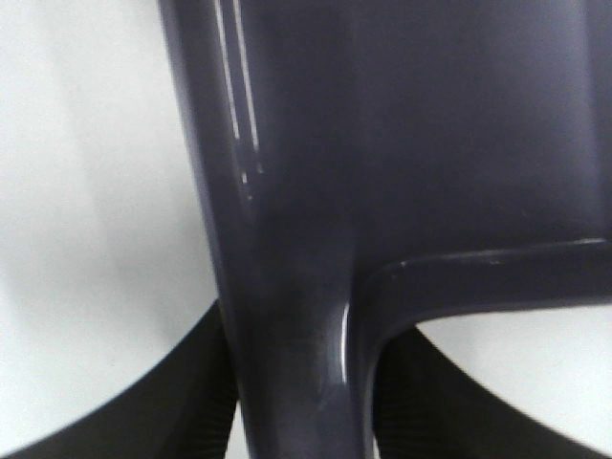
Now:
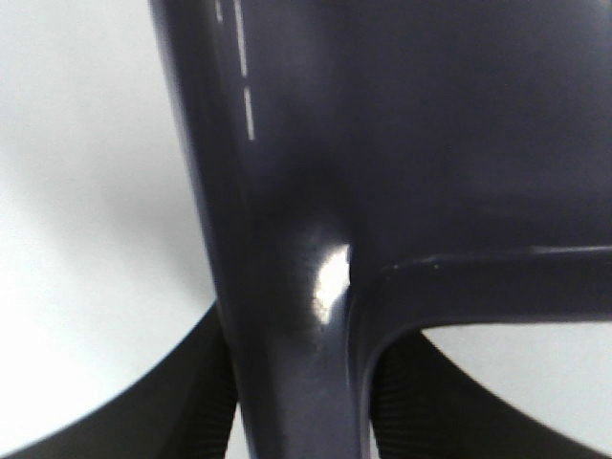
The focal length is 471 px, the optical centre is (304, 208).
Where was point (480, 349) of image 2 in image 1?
[500, 381]
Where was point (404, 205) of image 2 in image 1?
[472, 221]
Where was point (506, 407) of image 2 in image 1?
on the gripper
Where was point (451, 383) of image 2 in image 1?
on the gripper
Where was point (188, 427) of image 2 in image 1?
on the gripper
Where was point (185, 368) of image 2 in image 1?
on the gripper
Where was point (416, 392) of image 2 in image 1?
on the gripper
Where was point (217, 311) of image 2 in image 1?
on the gripper
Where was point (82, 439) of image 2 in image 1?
on the gripper
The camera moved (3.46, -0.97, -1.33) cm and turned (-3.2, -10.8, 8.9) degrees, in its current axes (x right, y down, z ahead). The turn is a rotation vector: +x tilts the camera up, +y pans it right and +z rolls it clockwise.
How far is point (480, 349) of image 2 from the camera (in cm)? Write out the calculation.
In image 1: (500, 381)
Lens distortion: small
Corrected for the turn = (500, 381) rotated by (3.2, 10.8, -8.9) degrees = (635, 327)
Disparity in x = 635 - 480 = 155 px
Pixels from centre = 635 - 304 = 331 px
Depth = (focal length · move right - pixels from centre · move ahead) / disparity = (471 · 3.46 - 331 · (-1.33)) / 155 = (1629.66 - (-440.23)) / 155 = 2069.89 / 155 = 13.4 cm
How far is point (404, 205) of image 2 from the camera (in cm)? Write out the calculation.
In image 1: (472, 221)
Lens distortion: small
Corrected for the turn = (472, 221) rotated by (3.2, 10.8, -8.9) degrees = (579, 159)
Disparity in x = 579 - 404 = 175 px
Pixels from centre = 579 - 304 = 275 px
Depth = (focal length · move right - pixels from centre · move ahead) / disparity = (471 · 3.46 - 275 · (-1.33)) / 175 = (1629.66 - (-365.75)) / 175 = 1995.41 / 175 = 11.4 cm
